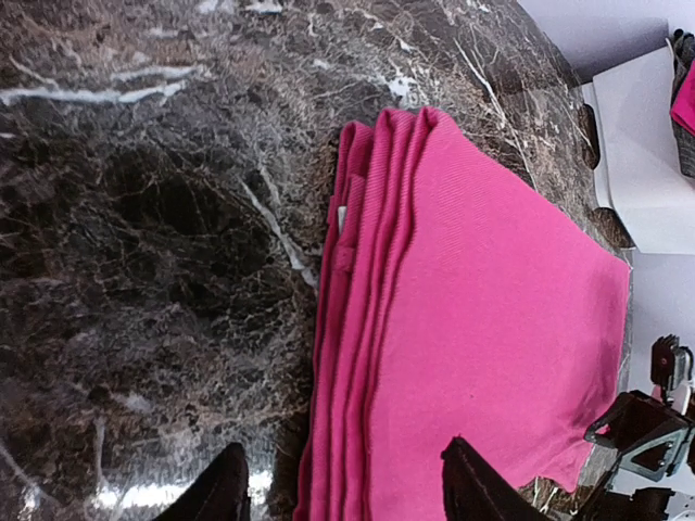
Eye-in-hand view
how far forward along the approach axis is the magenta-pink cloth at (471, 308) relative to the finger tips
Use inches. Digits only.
4.3
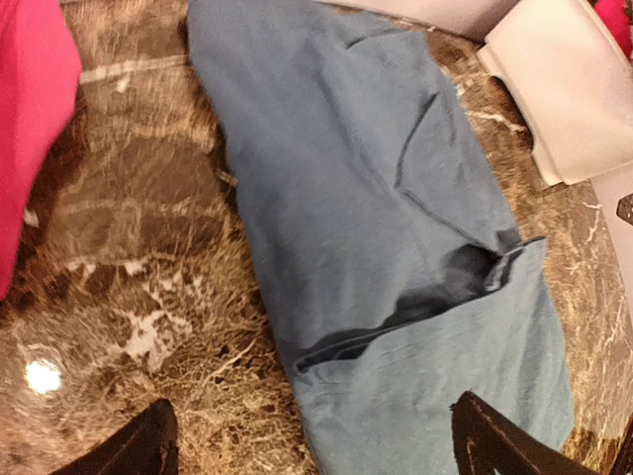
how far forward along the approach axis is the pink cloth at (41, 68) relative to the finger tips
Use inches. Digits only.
3.4
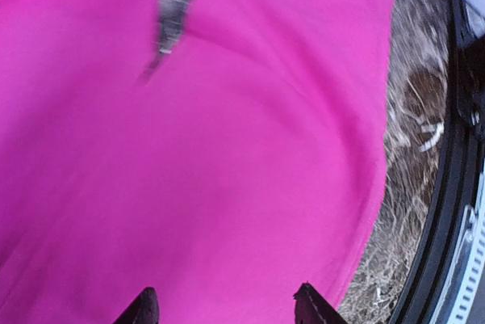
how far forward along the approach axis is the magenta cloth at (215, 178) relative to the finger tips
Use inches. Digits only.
4.4
